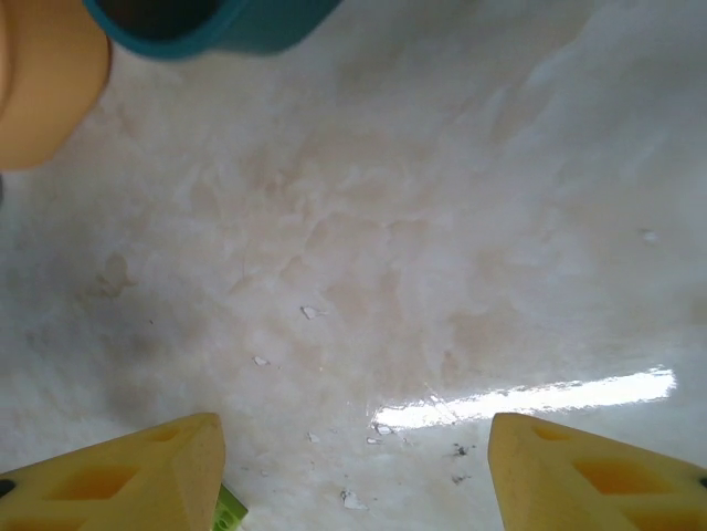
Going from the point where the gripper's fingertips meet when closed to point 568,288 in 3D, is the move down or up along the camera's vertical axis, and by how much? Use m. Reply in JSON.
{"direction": "up", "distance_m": 0.028}

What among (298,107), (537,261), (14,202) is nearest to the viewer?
(537,261)

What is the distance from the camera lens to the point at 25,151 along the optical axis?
262mm

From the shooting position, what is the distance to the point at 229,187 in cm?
23.5

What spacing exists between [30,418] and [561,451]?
50.0cm

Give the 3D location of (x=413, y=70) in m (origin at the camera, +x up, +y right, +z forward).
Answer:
(0.082, 0.025, 0.177)

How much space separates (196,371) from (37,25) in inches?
8.05

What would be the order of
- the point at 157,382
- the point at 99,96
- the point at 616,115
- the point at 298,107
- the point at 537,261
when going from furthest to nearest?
the point at 157,382 > the point at 99,96 > the point at 298,107 > the point at 537,261 > the point at 616,115

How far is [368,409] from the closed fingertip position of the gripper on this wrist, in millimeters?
142

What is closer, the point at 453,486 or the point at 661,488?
the point at 661,488

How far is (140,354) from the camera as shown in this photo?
0.31 m

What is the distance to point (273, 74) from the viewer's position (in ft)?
0.68

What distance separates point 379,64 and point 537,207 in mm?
88

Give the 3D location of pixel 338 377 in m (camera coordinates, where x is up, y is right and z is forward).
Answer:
(-0.058, -0.008, 0.233)

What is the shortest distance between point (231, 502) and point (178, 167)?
0.22 m

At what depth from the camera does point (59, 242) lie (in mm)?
322

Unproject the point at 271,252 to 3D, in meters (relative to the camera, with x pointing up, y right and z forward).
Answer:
(0.009, -0.044, 0.233)

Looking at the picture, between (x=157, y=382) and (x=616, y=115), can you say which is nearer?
(x=616, y=115)

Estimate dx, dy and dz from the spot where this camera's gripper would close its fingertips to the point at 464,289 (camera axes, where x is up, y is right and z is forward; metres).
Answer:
(0.027, 0.048, 0.097)

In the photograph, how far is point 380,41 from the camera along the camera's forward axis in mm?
180

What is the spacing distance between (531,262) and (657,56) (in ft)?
0.26

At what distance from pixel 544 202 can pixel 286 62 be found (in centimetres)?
13.1

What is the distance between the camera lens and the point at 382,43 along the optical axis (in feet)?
0.59

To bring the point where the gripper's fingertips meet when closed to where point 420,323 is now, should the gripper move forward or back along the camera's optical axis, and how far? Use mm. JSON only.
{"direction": "forward", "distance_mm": 110}

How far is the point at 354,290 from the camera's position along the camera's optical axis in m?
0.21

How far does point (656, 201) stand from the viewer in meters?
0.15
